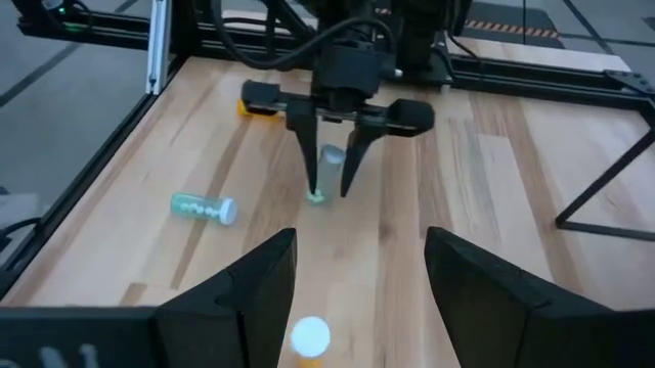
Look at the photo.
How far is the spot at (543,215) from me, looking through this camera in m? Format: JSON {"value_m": 0.38}
If you measured straight from the spot at (543,215) to the spot at (106,353) with a ruler, what would you get in m? Format: JSON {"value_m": 0.43}
Taking the spot at (303,249) as the closer one, how much farther is the spot at (272,147) in m? Format: JSON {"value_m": 0.09}
Could you check which is nearer to the camera, the spot at (261,142) or the spot at (106,353)? Format: JSON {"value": "spot at (106,353)"}
Which of the spot at (360,323) and the spot at (604,42) is at the greater distance from the camera? Format: JSON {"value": "spot at (604,42)"}
